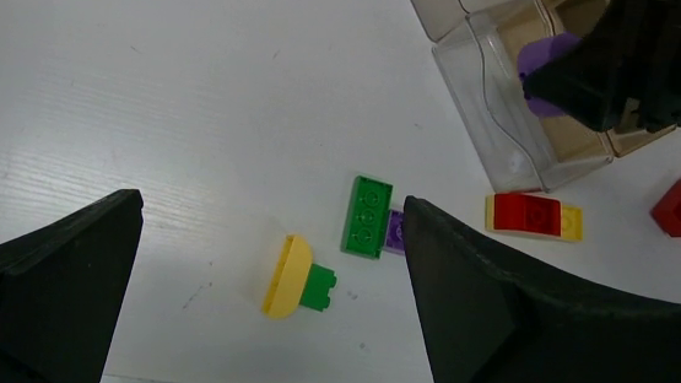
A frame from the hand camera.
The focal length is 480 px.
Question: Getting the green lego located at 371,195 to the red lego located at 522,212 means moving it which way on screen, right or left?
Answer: right

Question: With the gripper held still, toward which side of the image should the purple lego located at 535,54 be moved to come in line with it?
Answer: left

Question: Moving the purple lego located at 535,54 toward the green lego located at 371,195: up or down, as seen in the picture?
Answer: down

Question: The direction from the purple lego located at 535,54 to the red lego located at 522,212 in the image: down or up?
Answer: down

